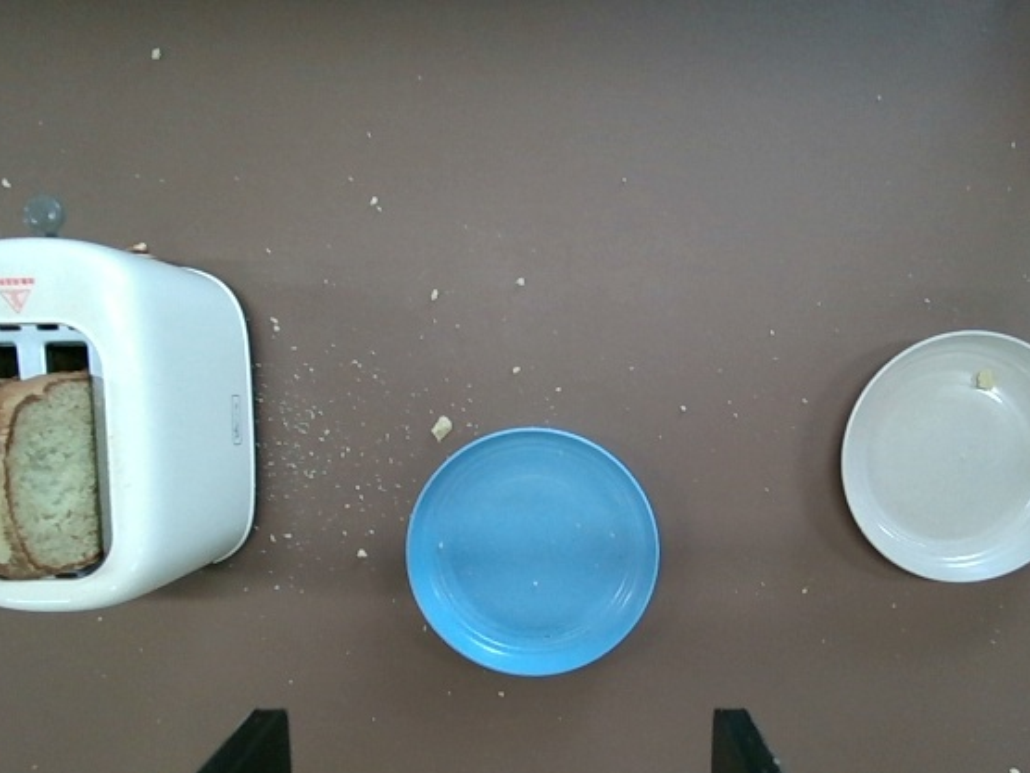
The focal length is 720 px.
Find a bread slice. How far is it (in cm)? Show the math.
Location: (30, 440)
Edges: (26, 380), (38, 575)
Size in pixels = sqrt((38 - 26)**2 + (575 - 380)**2) = 195 px
True size ~ 10.2 cm
Depth = focal length * true size / size in pixels = 720 * 10.2 / 195 = 37.7 cm
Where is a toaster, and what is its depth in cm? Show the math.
Location: (37, 304)
Edges: (95, 245), (112, 604)
Size in pixels = sqrt((112 - 95)**2 + (604 - 245)**2) = 359 px
True size ~ 21.3 cm
Depth = focal length * true size / size in pixels = 720 * 21.3 / 359 = 42.7 cm
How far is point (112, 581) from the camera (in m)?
0.425
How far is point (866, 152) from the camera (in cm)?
56.1
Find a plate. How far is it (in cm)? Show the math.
Location: (969, 449)
Edges: (967, 332), (967, 581)
Size in pixels = 581 - 332 = 249 px
True size ~ 19.7 cm
Depth = focal length * true size / size in pixels = 720 * 19.7 / 249 = 57.0 cm
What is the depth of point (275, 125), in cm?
55.8
